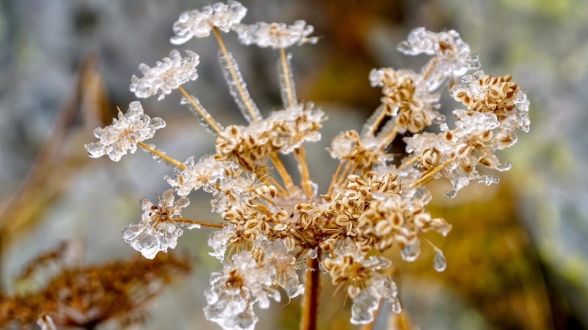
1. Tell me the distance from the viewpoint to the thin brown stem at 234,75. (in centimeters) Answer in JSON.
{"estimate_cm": 14.7}
